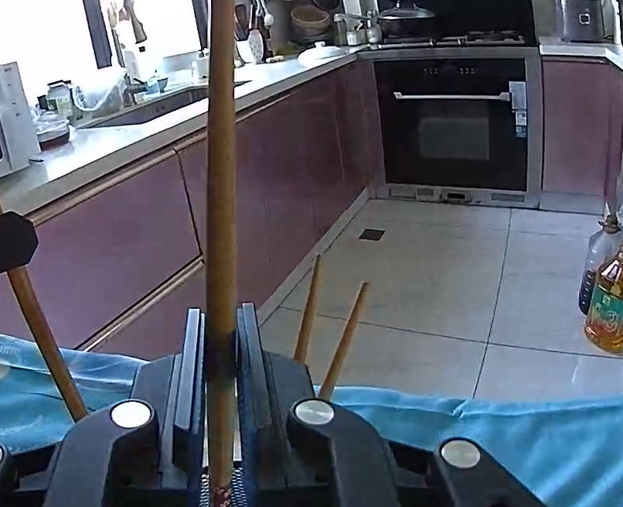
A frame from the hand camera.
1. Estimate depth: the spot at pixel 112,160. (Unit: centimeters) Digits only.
96.2
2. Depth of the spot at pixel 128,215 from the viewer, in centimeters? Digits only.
102.4
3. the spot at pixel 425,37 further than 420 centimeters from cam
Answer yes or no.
No.
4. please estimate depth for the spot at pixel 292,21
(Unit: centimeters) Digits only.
251.7
